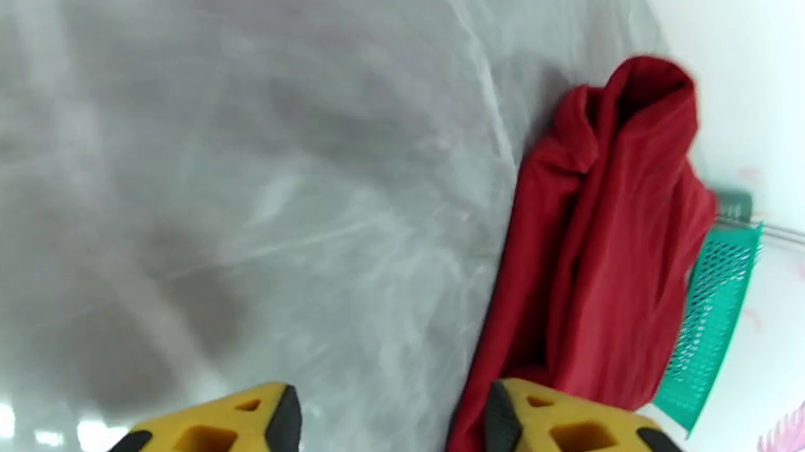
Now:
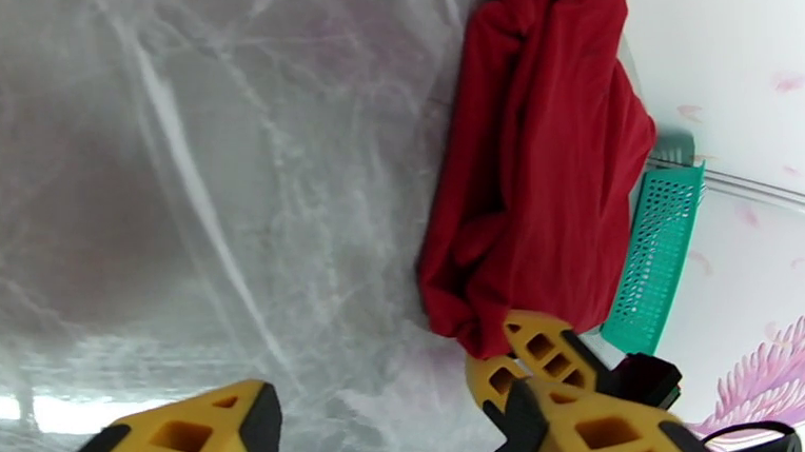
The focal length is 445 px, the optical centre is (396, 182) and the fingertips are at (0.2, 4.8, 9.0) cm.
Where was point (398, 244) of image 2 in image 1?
[434, 399]
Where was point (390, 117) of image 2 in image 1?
[428, 289]
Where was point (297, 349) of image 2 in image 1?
out of view
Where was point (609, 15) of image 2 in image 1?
[678, 133]
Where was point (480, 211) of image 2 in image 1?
[523, 362]
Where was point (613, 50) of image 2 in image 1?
[680, 160]
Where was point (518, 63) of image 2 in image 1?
[576, 208]
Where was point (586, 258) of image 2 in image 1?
[634, 359]
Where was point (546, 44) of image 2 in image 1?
[608, 183]
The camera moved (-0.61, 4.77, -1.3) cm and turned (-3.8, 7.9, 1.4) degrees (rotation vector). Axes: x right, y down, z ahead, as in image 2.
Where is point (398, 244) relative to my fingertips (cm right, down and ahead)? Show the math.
Same point in image 1: (434, 399)
Lens distortion: too large to triangulate
Depth ≈ 17.4 cm
Right of the camera = (x − centre x) × depth / focal length = (398 − 396) × 17.4 / 445 = 0.1 cm
Down from the camera = (y − centre y) × depth / focal length = (244 − 182) × 17.4 / 445 = 2.4 cm
From the fingertips = (right, down, depth) − fingertips = (0.1, 2.4, 17.4) − (0.2, 4.8, 9.0) = (-0.1, -2.4, 8.4) cm
Between the fingers? no
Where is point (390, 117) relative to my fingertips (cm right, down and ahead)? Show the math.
Same point in image 1: (428, 289)
Lens distortion: small
With the camera's turn undone = (428, 289) rotated by (3.8, -7.9, -1.4) degrees = (369, 258)
Disparity in y = 258 − 117 = 141 px
Pixels from centre = 258 − 182 = 76 px
Depth = (focal length × move down − pixels from centre × move ahead) / disparity = (445 × 4.77 − 76 × (-1.3)) / 141 = (2122.65 − (-98.8)) / 141 = 2221.45 / 141 = 15.8 cm
Right of the camera = (x − centre x) × depth / focal length = (390 − 396) × 15.8 / 445 = -0.2 cm
Down from the camera = (y − centre y) × depth / focal length = (117 − 182) × 15.8 / 445 = -2.3 cm
From the fingertips = (right, down, depth) − fingertips = (-0.2, -2.3, 15.8) − (0.2, 4.8, 9.0) = (-0.4, -7.1, 6.8) cm
Between the fingers? no
